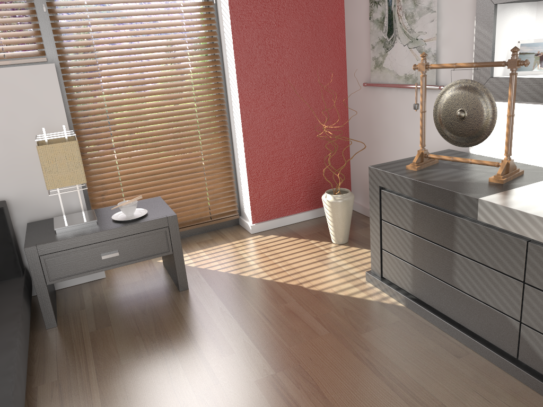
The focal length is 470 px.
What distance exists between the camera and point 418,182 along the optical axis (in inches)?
75.9

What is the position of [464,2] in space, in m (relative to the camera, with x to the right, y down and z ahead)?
(0.91, -0.95, 2.21)

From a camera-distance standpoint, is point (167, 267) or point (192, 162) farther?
point (192, 162)

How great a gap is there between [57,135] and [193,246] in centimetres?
113

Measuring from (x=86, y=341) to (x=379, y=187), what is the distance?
150 cm

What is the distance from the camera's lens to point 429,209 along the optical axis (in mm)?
1899

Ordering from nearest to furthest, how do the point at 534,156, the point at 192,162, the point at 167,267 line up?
the point at 534,156
the point at 167,267
the point at 192,162

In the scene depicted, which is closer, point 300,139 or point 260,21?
point 260,21

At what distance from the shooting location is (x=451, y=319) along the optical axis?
1.94 meters

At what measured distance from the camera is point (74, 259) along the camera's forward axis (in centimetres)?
222

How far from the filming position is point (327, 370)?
1.78 meters

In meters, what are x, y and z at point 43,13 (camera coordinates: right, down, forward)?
(-1.24, -1.03, 2.56)

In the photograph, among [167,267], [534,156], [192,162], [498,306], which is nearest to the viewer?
[498,306]

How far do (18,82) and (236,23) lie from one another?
4.08 ft

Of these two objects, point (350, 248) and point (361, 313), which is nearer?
point (361, 313)

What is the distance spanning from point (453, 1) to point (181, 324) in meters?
2.01

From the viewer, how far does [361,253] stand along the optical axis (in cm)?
274

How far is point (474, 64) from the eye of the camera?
6.00 ft

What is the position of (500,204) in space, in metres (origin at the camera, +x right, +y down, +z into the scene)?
(0.77, 0.00, 1.58)

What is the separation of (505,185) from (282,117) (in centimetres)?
162

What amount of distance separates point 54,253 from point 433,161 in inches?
70.4

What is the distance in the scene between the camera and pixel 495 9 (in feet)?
6.76

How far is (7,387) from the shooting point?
5.09 ft
